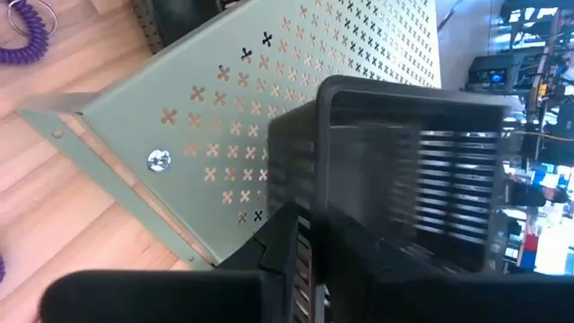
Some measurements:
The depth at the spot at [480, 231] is 6.7 in.
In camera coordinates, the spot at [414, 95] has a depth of 4.4 in.
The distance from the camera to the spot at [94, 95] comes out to 3.9 in.
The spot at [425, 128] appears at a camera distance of 7.3 in.
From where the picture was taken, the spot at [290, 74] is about 6.3 in away.
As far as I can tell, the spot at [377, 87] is 4.0 in from the camera.
